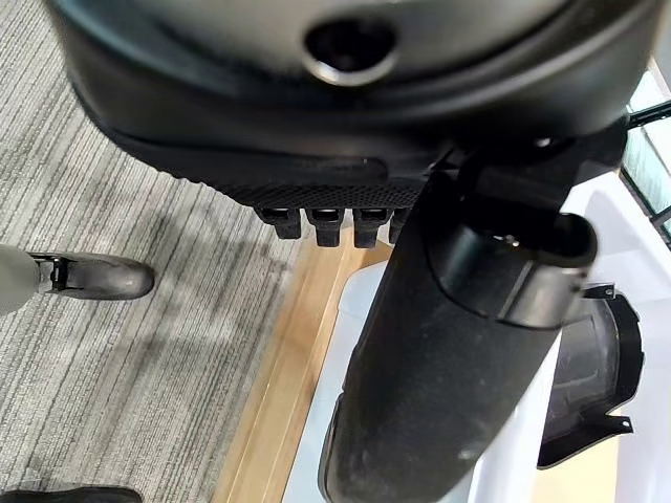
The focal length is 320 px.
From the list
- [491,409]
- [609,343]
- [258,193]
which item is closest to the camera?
[491,409]

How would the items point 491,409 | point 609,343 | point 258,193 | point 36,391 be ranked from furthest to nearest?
1. point 36,391
2. point 609,343
3. point 258,193
4. point 491,409

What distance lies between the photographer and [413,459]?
2.80 inches

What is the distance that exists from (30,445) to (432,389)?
0.633m

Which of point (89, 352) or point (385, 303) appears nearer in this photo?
point (385, 303)

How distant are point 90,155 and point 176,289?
236 mm

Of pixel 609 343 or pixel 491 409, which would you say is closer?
pixel 491 409

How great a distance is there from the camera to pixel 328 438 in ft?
0.288

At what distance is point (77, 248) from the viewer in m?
0.469

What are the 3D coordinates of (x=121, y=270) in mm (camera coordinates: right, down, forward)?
(-335, 9, 467)

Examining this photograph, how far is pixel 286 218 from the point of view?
0.165m

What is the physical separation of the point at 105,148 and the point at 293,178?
57.8cm

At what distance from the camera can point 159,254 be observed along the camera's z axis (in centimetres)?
50.3

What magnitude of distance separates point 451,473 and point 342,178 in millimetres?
70

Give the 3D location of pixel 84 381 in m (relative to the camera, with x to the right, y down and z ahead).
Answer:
(-0.387, 0.171, 0.463)

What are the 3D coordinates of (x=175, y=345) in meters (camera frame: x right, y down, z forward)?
(-0.277, 0.128, 0.506)

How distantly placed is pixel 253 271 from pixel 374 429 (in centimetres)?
51.9

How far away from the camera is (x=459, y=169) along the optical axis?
2.29 inches

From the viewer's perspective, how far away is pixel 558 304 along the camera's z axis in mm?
54

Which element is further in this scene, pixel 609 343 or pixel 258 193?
pixel 609 343

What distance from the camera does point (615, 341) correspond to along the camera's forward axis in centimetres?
35.1

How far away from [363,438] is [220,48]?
7.8 cm

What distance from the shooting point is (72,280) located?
1.434 feet
